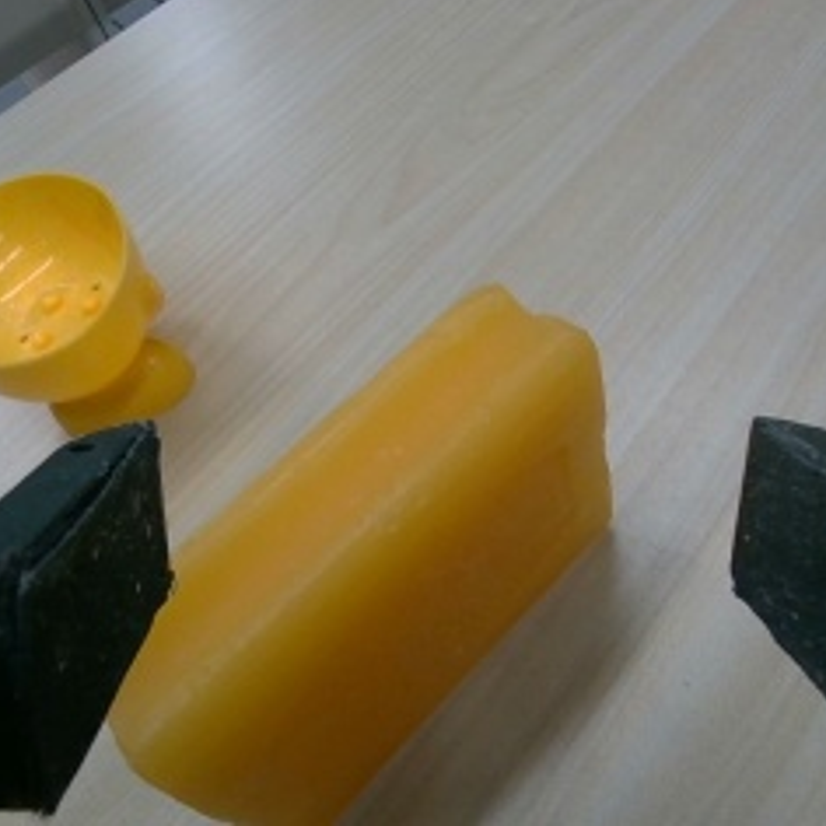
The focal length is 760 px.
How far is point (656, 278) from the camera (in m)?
0.242
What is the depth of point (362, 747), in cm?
15.5
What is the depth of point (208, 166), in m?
0.364
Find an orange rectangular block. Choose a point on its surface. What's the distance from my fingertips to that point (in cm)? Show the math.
Where the fingertips would meet: at (457, 456), depth ≈ 11.4 cm
Orange rectangular block: at (362, 572), depth ≈ 13.2 cm
Ahead = object depth - fingertip depth = 13.2 - 11.4 = 1.8 cm
Right of the fingertips ≈ -1.5 cm
Down from the fingertips ≈ 2.1 cm
Total distance = sqrt(ahead^2 + right^2 + down^2) = sqrt(1.8^2 + (-1.5)^2 + 2.1^2) = 3.1 cm
